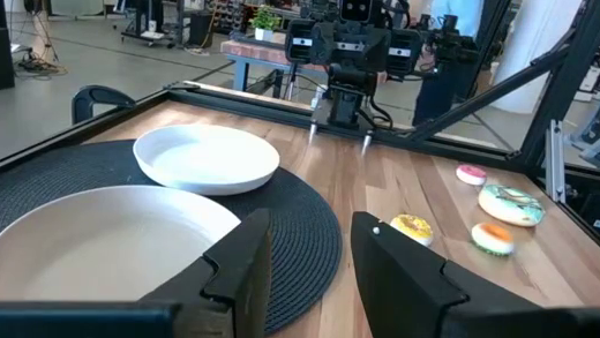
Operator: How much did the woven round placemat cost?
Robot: The photo can't show what the placemat cost, so I can't tell.
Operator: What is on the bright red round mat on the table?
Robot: The mat is actually black or dark grey, not bright red, and it has pale dishes on it.
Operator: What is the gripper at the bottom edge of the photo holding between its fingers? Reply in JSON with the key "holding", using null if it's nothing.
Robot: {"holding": null}
Operator: How do the point at (396, 275) and the point at (118, 19) compare, which is closer to the camera? Reply in plain English.
Robot: The point at (396, 275) is nearer the lens.
